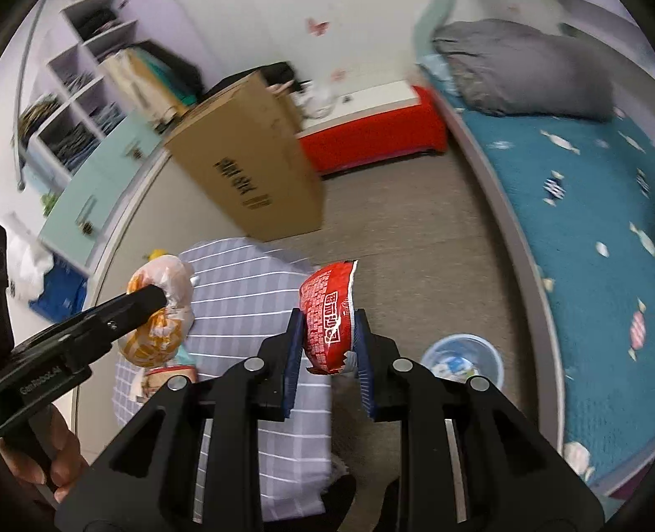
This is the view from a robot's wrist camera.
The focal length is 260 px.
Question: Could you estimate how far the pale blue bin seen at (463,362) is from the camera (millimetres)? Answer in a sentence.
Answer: The estimated depth of the pale blue bin seen at (463,362) from the camera is 769 mm.

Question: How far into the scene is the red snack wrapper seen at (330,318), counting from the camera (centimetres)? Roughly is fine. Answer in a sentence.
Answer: The distance from the camera to the red snack wrapper seen at (330,318) is 11 cm.

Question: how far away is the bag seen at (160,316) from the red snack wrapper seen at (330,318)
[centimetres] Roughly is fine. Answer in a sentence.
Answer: The 3D distance between the red snack wrapper seen at (330,318) and the bag seen at (160,316) comes to 10 cm.

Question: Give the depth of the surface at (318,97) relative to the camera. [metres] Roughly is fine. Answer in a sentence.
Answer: The camera sees the surface at (318,97) at a depth of 1.18 m.

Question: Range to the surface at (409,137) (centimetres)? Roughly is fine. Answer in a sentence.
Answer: In camera coordinates, the surface at (409,137) has a depth of 121 cm.

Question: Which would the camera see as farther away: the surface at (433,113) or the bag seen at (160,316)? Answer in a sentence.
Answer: Depth comparison of the surface at (433,113) and the bag seen at (160,316): the farther is the surface at (433,113).

